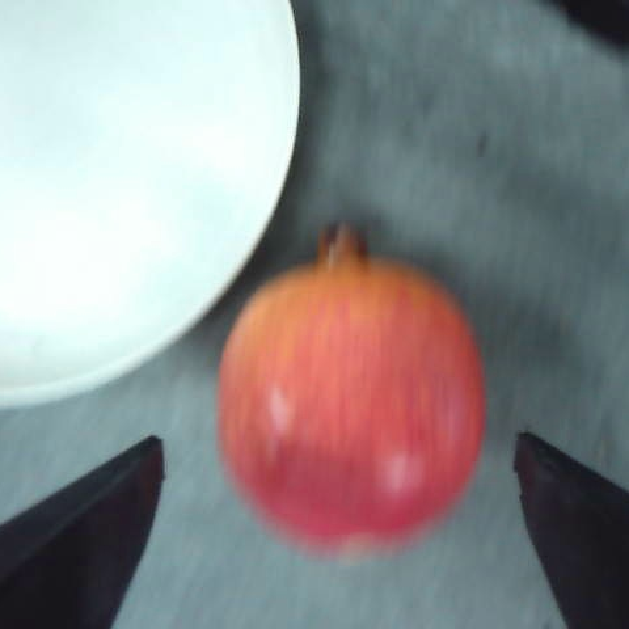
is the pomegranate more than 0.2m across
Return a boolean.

false

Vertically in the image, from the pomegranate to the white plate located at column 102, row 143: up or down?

up

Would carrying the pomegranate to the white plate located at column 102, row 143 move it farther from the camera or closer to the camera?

farther

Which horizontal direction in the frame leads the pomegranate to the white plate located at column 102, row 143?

left

